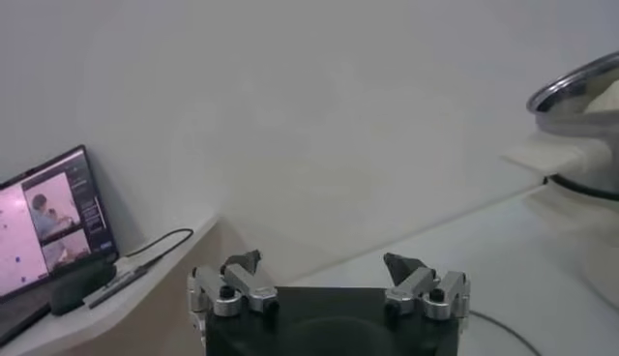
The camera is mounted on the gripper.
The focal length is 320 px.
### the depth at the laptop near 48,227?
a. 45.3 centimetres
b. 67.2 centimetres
b

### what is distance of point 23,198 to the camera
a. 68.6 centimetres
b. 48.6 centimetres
a

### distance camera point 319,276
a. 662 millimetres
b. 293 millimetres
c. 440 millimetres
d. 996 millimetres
a

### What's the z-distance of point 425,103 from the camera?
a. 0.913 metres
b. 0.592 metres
b

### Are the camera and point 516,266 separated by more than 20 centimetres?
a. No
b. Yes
b

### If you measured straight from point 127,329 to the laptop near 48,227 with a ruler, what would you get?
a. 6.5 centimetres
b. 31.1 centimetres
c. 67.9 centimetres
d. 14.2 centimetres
b

